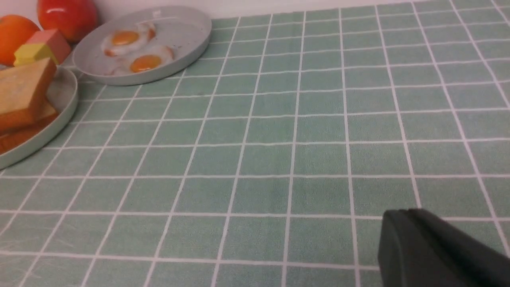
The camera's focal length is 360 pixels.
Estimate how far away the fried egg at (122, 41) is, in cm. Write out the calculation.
Physical span ≈ 7.9 cm
Endpoints: (101, 49), (155, 31)
Apparent span = √((155 − 101)² + (49 − 31)²) = 57 px
Distance = focal length × physical span / apparent span = 360 × 7.9 / 57 = 49.9 cm
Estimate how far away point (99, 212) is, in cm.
30.8
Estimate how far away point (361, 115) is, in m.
0.348
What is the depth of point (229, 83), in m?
0.420
